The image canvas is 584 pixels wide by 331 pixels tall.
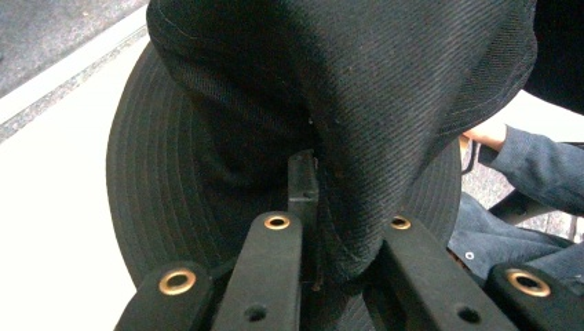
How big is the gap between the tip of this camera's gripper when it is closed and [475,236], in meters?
0.51

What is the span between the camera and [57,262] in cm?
37.4

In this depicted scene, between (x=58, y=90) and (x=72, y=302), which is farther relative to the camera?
(x=58, y=90)

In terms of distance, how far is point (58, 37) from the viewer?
50.99 inches

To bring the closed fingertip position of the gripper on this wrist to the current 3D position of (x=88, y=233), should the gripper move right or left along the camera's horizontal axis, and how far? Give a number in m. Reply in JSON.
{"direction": "left", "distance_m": 0.280}

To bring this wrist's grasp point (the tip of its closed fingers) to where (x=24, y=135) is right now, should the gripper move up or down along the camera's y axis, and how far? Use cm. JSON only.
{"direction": "up", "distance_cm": 5.2}

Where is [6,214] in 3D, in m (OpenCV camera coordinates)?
(-0.374, 0.064, 0.388)

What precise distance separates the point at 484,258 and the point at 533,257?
9.0 cm

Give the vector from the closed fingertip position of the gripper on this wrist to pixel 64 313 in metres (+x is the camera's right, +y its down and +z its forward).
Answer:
(-0.282, 0.169, 0.240)

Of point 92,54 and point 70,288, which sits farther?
point 92,54

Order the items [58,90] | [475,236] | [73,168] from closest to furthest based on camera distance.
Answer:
[73,168] < [475,236] < [58,90]

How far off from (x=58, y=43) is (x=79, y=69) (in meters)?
0.18

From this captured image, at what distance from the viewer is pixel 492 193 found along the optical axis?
1255mm

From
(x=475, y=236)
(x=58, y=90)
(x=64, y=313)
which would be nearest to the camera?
(x=64, y=313)

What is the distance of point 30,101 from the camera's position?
1.15m

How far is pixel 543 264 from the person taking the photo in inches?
18.19

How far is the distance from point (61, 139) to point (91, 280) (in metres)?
0.22

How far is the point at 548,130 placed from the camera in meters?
1.28

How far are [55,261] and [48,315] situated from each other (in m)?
0.06

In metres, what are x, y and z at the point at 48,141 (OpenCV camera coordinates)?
(-0.360, -0.036, 0.438)

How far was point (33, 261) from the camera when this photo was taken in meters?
0.37

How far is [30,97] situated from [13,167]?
101.1 centimetres

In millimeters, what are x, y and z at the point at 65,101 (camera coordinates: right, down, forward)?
(-363, -103, 475)

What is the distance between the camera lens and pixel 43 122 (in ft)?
1.48

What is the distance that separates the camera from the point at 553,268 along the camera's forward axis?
0.46m

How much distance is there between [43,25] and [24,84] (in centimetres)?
32.7

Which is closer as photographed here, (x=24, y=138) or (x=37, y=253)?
(x=37, y=253)
